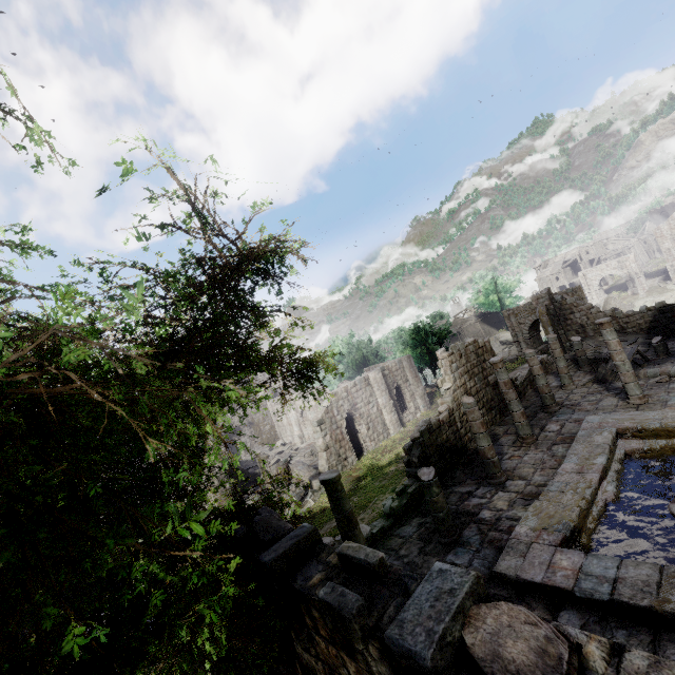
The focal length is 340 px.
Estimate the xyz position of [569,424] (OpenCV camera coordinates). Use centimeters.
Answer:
(1046, 393, 1524)

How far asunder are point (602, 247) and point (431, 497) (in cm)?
7942

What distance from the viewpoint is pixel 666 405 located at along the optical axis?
13805 millimetres

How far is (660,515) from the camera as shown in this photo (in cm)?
909

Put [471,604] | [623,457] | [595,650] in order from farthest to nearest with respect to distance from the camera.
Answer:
[623,457], [471,604], [595,650]

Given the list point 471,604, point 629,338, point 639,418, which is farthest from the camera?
point 629,338

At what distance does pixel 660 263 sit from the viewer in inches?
2447

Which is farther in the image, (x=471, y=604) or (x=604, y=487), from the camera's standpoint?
(x=604, y=487)

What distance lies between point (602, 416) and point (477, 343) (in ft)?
22.5

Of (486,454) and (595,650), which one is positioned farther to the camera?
(486,454)

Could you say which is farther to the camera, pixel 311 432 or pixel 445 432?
pixel 311 432

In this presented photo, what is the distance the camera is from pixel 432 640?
7.77 feet

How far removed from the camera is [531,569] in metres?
8.17

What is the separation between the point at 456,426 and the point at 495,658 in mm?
15071

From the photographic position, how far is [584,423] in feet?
46.7

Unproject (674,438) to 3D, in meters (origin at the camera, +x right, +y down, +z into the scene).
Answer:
(11.77, 3.52, 11.79)

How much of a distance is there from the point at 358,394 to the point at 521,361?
860 inches

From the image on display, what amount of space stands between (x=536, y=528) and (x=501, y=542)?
1103 mm

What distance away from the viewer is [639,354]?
64.5 ft

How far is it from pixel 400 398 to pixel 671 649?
2942 centimetres

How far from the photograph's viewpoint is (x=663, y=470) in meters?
10.6

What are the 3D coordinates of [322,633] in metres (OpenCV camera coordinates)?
(-0.17, 3.27, 3.73)

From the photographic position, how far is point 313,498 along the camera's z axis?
22828mm
